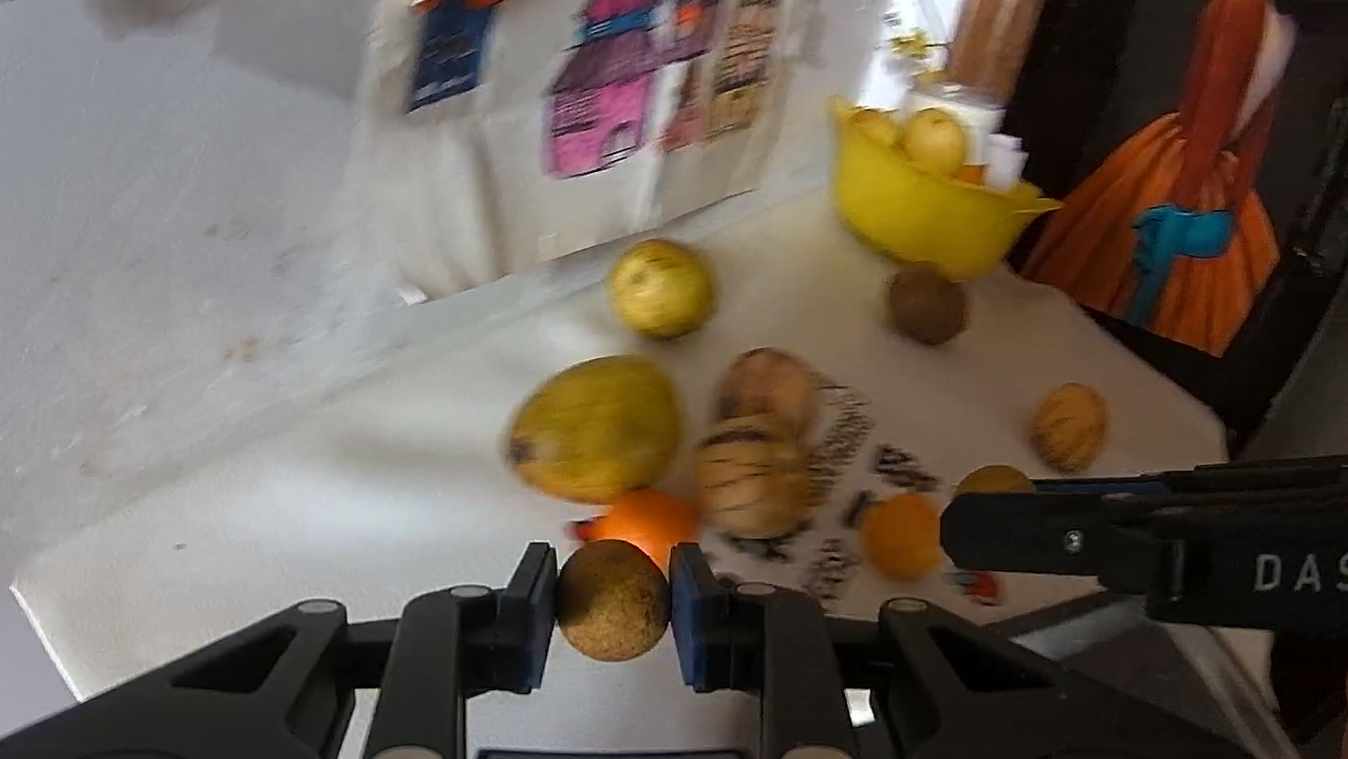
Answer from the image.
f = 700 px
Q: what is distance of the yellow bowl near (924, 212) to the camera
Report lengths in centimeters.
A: 49.3 cm.
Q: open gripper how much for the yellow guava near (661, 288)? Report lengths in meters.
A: 0.057 m.
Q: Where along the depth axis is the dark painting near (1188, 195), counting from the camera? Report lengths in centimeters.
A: 76.7 cm.
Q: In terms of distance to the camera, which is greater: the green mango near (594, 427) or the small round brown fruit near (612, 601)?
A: The green mango.
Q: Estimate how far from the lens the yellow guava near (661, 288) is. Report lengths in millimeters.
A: 340 mm.
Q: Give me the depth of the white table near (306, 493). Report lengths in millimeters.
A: 233 mm.
